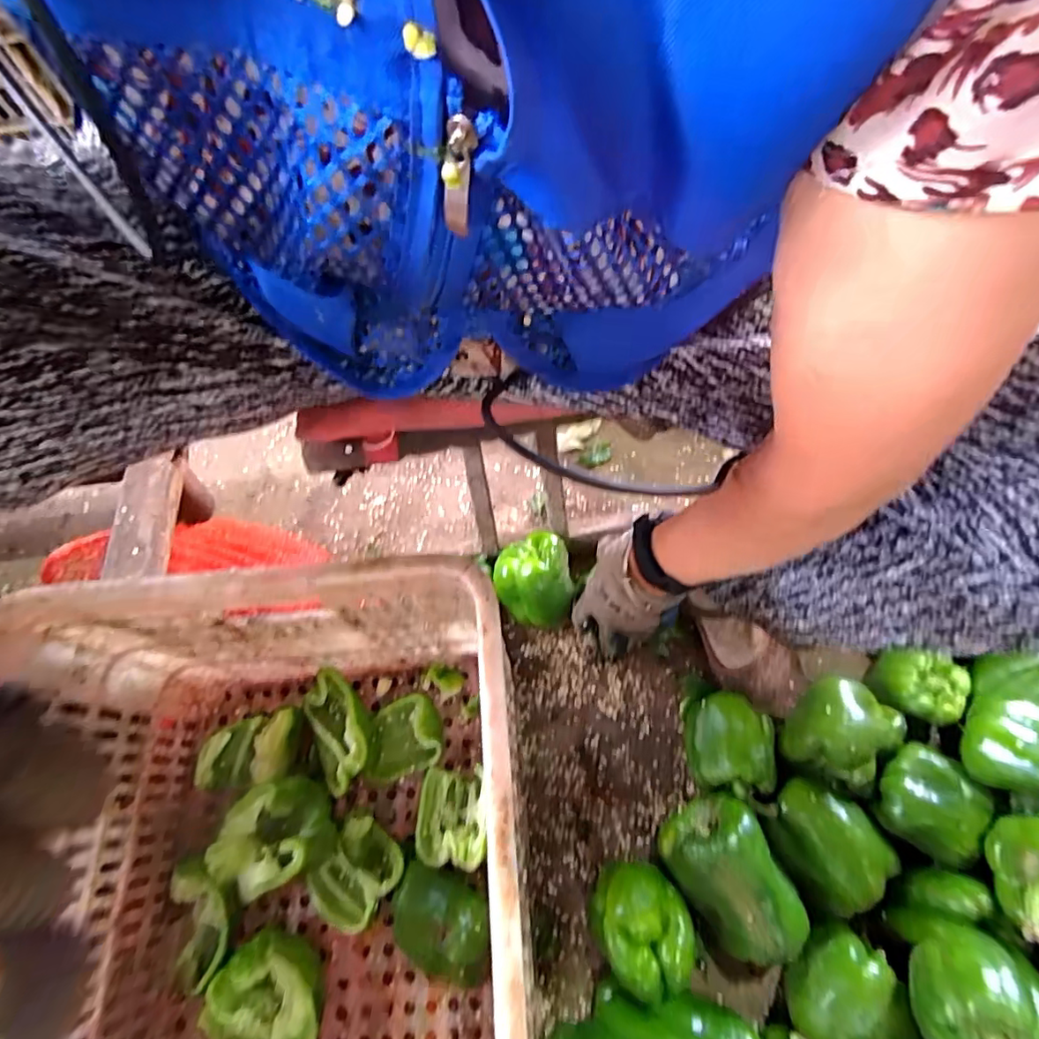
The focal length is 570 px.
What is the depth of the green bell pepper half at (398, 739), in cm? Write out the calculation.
Edge pixels: (403, 696), (403, 777)
Physical size ≈ 8.3 cm
Apparent size = 777 - 696 = 81 px
Distance = focal length · physical size / apparent size = 570 · 8.3 / 81 = 58.4 cm
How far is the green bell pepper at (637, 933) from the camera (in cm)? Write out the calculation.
Edge pixels: (611, 862), (674, 994)
Physical size ≈ 12.8 cm
Apparent size = √((674 - 611)² + (994 - 862)²) = 146 px
Distance = focal length · physical size / apparent size = 570 · 12.8 / 146 = 50.0 cm
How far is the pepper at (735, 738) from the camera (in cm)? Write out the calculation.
Edge pixels: (737, 694), (738, 797)
Physical size ≈ 10.0 cm
Apparent size = √((738 - 737)² + (797 - 694)²) = 103 px
Distance = focal length · physical size / apparent size = 570 · 10.0 / 103 = 55.3 cm
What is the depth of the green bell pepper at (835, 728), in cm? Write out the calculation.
Edge pixels: (803, 692), (894, 751)
Physical size ≈ 10.0 cm
Apparent size = √((894 - 803)² + (751 - 692)²) = 108 px
Distance = focal length · physical size / apparent size = 570 · 10.0 / 108 = 52.8 cm
